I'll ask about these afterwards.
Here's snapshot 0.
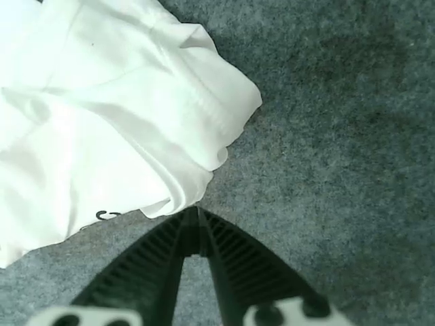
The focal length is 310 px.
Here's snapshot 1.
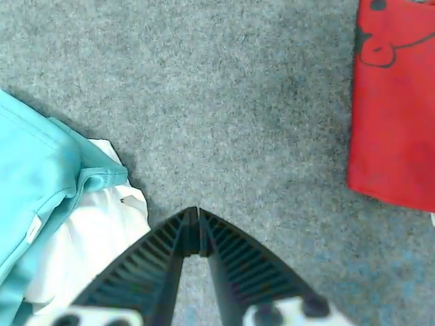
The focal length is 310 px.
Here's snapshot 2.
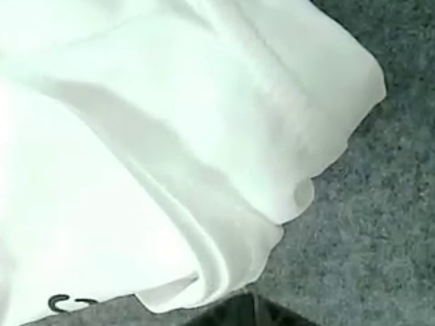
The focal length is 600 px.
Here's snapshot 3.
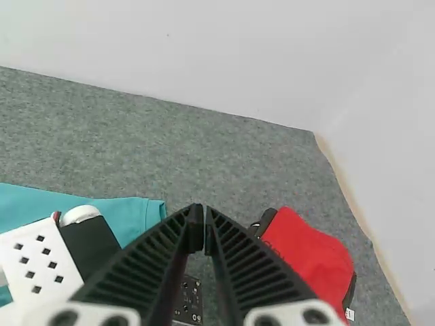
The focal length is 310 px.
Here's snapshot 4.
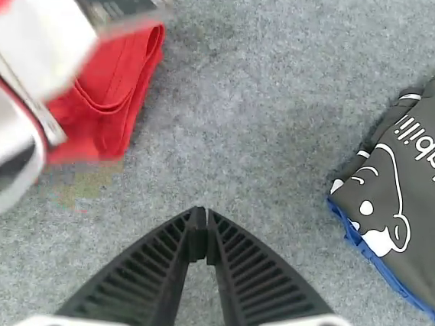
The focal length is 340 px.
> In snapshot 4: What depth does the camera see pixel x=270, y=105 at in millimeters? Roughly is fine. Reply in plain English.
293 mm.
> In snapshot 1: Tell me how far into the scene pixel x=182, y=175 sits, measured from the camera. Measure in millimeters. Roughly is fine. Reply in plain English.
254 mm.
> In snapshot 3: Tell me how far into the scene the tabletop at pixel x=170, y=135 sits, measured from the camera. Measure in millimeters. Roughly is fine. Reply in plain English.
547 mm from the camera.
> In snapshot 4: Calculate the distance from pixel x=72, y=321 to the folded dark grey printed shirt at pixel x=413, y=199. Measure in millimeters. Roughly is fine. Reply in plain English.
I'd say 265 mm.
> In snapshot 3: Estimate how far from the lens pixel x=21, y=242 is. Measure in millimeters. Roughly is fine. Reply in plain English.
Close to 159 mm.
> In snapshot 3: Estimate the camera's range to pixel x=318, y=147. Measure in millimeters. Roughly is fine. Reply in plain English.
Somewhere near 720 mm.
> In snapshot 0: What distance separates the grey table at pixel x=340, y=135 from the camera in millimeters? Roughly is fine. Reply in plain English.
It's about 195 mm away.
